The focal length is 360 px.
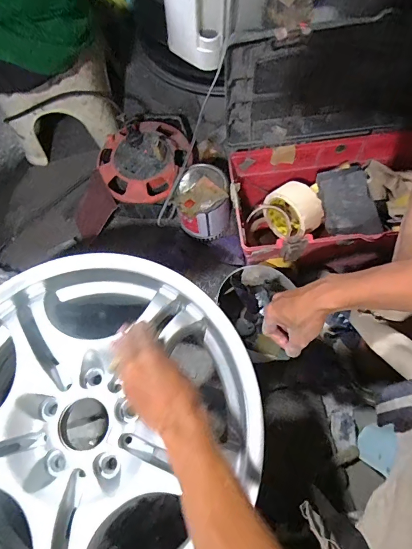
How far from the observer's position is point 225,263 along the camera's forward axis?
2.430ft

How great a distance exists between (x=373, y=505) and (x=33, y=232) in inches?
30.02

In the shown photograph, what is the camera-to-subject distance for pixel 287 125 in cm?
63.5

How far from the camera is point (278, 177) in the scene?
0.701 meters

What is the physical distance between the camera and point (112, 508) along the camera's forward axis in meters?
0.431

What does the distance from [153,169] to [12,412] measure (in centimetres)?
48.6

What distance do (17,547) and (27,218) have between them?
605mm

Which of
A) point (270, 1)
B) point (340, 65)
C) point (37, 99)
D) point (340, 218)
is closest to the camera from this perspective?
point (270, 1)

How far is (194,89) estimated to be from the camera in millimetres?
856

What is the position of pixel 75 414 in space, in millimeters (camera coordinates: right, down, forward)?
(-229, 245, 637)

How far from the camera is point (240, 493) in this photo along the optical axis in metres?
0.309

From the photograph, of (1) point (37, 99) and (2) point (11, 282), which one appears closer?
(2) point (11, 282)

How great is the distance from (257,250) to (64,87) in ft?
1.555

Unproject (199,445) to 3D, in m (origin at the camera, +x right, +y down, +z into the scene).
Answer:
(-0.006, 0.162, 0.343)

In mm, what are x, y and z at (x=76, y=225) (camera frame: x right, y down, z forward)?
(-277, -104, 775)

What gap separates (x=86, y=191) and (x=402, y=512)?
2.471ft

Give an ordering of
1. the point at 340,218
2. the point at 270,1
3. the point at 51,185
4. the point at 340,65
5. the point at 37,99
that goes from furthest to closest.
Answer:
the point at 51,185, the point at 37,99, the point at 340,218, the point at 340,65, the point at 270,1

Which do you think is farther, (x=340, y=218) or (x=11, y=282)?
(x=340, y=218)

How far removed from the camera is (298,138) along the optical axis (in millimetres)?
645

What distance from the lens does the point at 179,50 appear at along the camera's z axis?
0.526 metres

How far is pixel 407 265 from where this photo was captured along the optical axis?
1.250 feet

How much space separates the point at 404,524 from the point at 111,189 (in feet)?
2.200

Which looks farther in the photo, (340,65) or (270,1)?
(340,65)
